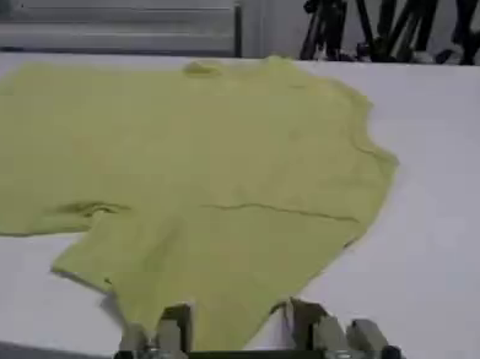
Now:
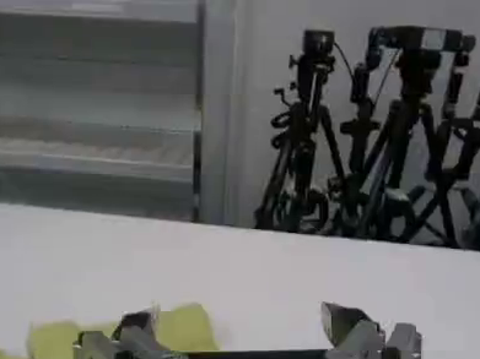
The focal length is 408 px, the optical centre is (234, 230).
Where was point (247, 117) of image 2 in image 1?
out of view
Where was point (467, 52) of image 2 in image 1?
out of view
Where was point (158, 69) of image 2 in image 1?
out of view
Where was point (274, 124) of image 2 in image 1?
out of view
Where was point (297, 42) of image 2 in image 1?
out of view
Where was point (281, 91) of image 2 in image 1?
out of view
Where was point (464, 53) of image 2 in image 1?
out of view
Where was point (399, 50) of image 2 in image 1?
out of view
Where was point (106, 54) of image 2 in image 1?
out of view
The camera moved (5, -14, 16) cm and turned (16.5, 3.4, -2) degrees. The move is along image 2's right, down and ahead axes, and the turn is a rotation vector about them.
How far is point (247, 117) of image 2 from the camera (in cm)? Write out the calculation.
Match in image 1: out of view, so can't triangulate
Depth ≈ 144.1 cm
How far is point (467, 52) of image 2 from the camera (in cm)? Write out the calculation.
Match in image 1: out of view, so can't triangulate
Depth ≈ 105.0 cm
